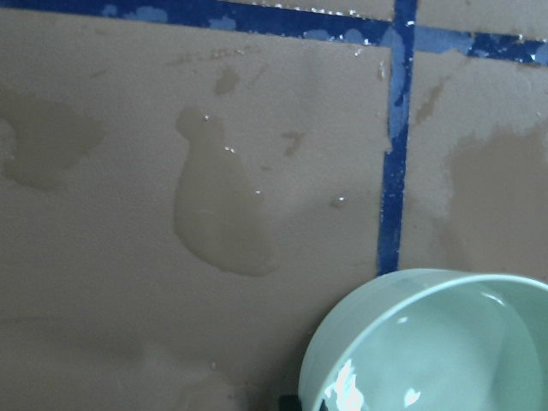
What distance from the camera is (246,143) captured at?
0.494 feet

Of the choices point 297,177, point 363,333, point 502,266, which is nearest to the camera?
point 363,333

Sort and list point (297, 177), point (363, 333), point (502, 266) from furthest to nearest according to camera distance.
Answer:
point (502, 266) > point (297, 177) > point (363, 333)

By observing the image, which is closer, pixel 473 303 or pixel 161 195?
pixel 161 195

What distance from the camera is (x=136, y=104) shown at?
141 mm

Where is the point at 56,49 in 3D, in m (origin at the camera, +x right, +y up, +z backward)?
(-0.073, 0.053, -0.133)

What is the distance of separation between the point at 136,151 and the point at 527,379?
0.610 ft

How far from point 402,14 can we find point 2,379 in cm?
20.4

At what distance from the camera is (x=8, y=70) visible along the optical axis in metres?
0.131

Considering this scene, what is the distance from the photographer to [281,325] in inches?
6.42

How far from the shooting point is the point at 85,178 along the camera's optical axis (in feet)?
0.460

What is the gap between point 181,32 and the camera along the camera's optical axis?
0.141 m

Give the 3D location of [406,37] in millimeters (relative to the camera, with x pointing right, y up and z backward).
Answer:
(53, 68, -159)

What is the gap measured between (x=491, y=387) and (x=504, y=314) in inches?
1.40

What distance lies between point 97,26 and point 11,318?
10.7 cm

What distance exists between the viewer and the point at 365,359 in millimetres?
165

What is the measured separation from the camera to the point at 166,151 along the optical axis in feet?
0.476

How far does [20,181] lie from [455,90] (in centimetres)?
17.0

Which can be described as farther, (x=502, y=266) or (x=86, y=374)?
(x=502, y=266)

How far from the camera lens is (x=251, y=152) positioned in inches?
5.96

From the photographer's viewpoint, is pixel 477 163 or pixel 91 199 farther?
pixel 477 163

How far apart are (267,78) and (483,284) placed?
0.120 metres

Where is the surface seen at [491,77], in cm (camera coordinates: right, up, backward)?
(9.2, 5.5, -16.9)
